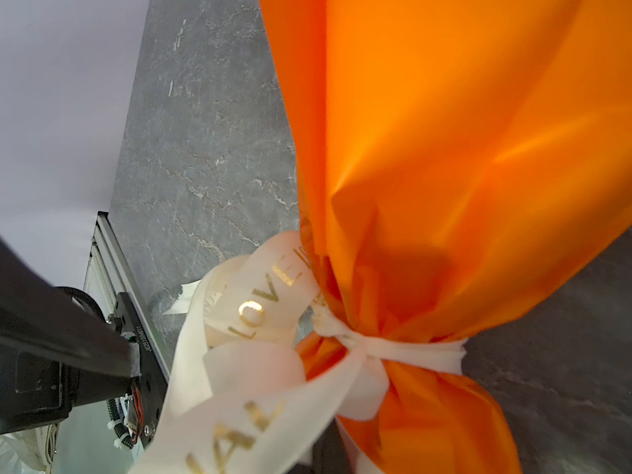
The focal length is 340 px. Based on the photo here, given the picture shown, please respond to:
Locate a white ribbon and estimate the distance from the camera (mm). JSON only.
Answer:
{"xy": [240, 440], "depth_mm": 65}

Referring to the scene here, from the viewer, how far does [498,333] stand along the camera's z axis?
0.433 ft

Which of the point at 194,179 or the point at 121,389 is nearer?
the point at 194,179

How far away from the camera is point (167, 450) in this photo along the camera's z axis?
0.068m

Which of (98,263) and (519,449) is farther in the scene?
(98,263)

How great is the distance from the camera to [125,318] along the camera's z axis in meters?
0.432

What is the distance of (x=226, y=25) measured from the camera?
0.308 meters

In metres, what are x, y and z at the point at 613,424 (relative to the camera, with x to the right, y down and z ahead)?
(0.091, 0.053, 0.108)

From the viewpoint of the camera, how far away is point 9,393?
0.285 meters

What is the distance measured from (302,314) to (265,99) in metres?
0.180

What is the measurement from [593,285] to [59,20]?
2.066 feet

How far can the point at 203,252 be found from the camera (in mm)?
312

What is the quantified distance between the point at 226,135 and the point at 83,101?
14.54 inches

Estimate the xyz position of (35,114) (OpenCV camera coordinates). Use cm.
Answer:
(-40.7, -16.6, 49.1)

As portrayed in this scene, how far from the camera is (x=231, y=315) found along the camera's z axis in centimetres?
11.8

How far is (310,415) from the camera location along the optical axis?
6.8cm

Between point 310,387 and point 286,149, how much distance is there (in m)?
0.183
